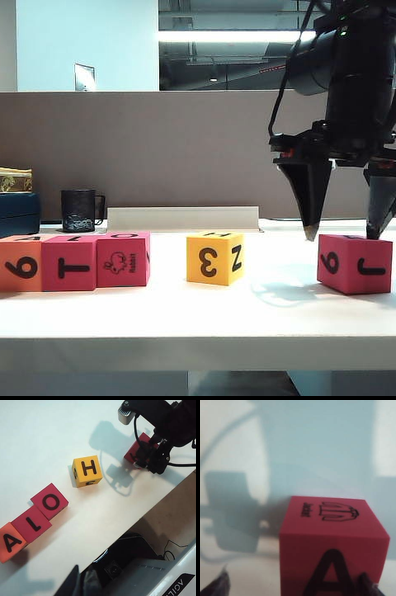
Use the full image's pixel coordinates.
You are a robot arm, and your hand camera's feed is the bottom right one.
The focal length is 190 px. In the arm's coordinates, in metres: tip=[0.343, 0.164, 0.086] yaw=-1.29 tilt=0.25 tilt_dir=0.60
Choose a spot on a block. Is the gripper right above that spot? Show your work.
Block: at (333, 549)
Spot straight below the gripper: (294, 574)
Offset right in the picture ≈ 0.019 m
Offset up in the picture ≈ 0.015 m
Picture right, in the arm's axes = (cos(yaw), sin(yaw)) = (cos(-1.29), sin(-1.29)) = (0.277, -0.961)
Picture up, in the arm's axes = (-sin(yaw), cos(yaw)) = (0.961, 0.277)
Move = offset right × picture right + offset up × picture up = 0.019 × (0.277, -0.961) + 0.015 × (0.961, 0.277) = (0.020, -0.014) m
New position = tip + move = (0.343, 0.164) + (0.020, -0.014) = (0.363, 0.150) m
Distance to move = √(0.020² + (-0.014)²) = 0.024 m
Lined up (within 0.02 m)? 0.024 ≥ 0.02, so no
